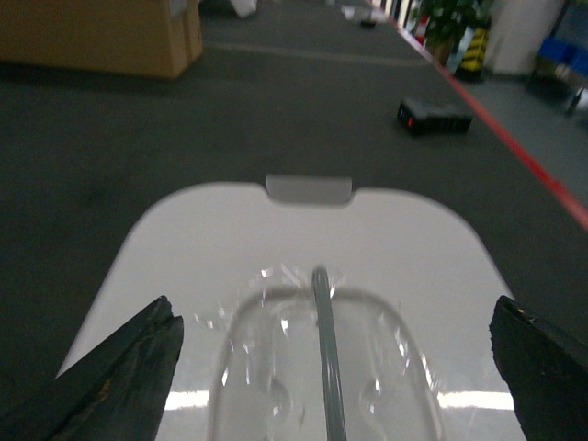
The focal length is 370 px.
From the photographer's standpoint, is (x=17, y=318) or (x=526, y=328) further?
(x=17, y=318)

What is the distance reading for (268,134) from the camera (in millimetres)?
742

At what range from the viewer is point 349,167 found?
2.191 feet

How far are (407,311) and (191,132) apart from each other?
2.012 ft

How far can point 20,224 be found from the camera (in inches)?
18.63

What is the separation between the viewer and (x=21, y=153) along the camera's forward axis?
610mm

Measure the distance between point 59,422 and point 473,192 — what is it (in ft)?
2.202

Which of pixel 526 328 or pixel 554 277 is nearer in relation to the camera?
pixel 526 328

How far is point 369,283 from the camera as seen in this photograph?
9.23 inches

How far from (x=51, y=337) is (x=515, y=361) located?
392mm

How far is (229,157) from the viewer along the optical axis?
0.658 metres

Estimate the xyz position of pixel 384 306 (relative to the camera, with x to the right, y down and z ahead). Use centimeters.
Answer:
(5.0, 4.6, 22.6)

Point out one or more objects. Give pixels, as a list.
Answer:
- handle [322,341]
- brown cardboard carton [102,38]

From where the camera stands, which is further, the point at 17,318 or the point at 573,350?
the point at 17,318

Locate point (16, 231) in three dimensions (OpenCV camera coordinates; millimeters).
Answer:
(-355, 1, 463)

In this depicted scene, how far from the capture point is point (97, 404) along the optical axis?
0.066 meters

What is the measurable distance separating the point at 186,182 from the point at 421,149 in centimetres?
45.7

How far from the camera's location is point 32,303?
37.7cm
